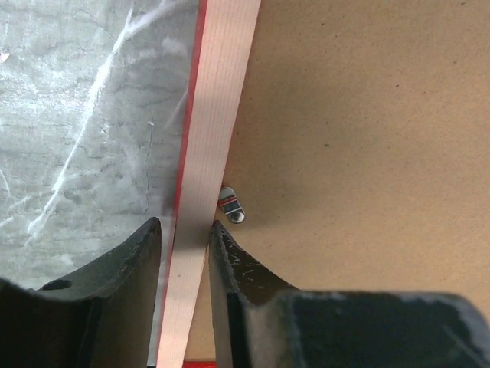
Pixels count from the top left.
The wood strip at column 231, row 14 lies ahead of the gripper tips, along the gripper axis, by 27 mm.
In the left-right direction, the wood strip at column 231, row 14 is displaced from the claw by 16 mm to the right.
